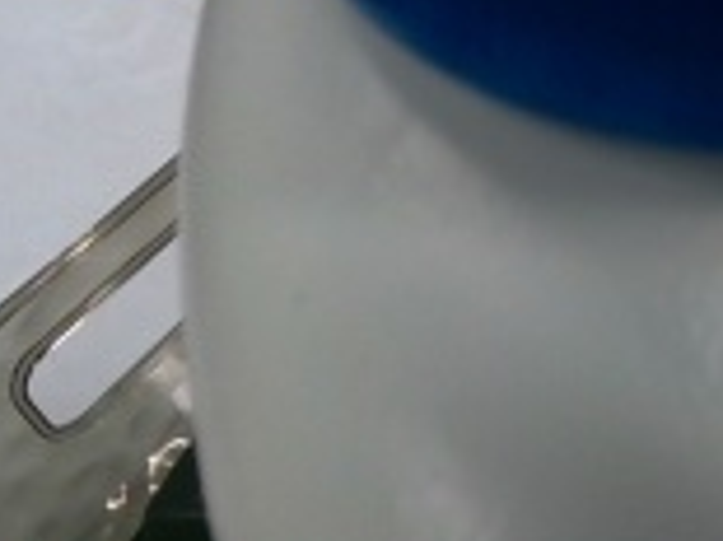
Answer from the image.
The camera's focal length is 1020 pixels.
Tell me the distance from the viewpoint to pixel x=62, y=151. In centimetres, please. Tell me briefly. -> Pixel x=62, y=151 has a depth from the camera of 35.1 centimetres.
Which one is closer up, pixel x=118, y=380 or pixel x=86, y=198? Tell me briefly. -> Checking pixel x=118, y=380 against pixel x=86, y=198, the one with less depth is pixel x=118, y=380.
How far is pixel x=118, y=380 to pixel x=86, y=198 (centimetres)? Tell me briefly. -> Going straight from pixel x=118, y=380 to pixel x=86, y=198 covers 9.7 centimetres.
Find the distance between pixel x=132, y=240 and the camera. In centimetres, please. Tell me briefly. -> From where the picture was taken, pixel x=132, y=240 is about 22.5 centimetres away.
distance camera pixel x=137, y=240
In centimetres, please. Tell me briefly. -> Seen from the camera, pixel x=137, y=240 lies at a depth of 22.6 centimetres.
